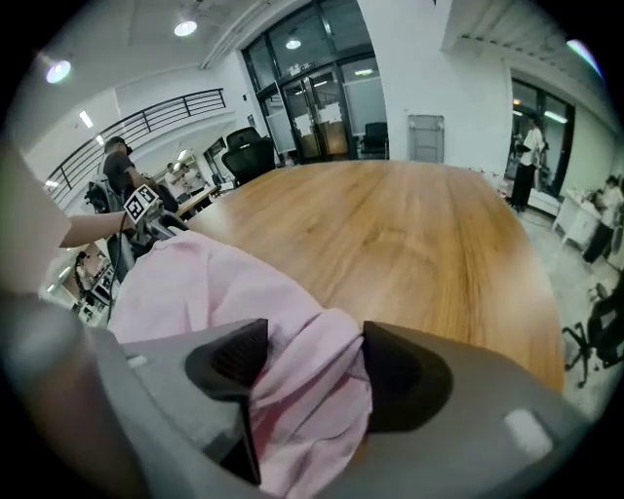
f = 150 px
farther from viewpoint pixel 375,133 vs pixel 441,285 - pixel 375,133
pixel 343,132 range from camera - 296.8 centimeters
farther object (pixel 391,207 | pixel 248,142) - pixel 248,142
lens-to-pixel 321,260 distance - 18.4 centimeters
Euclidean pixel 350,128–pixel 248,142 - 294.2 centimeters
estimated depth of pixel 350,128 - 282.8 centimeters
